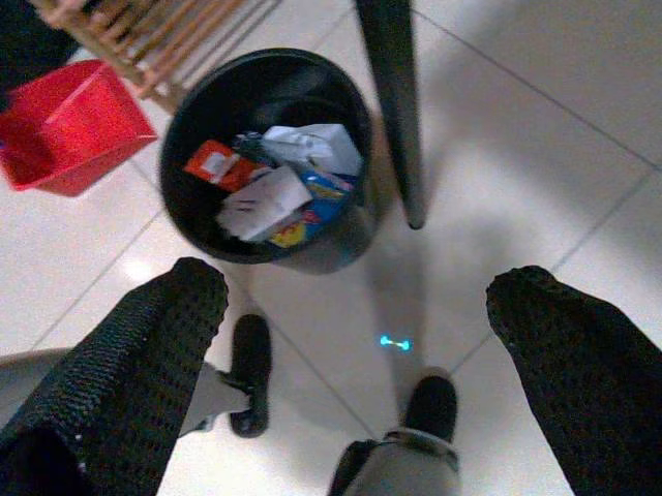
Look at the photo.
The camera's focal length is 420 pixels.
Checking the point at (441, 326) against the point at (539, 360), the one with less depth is the point at (539, 360).
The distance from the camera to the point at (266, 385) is 63.8 cm.
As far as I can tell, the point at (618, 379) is 6.4 cm from the camera.
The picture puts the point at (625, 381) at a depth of 6.3 cm.
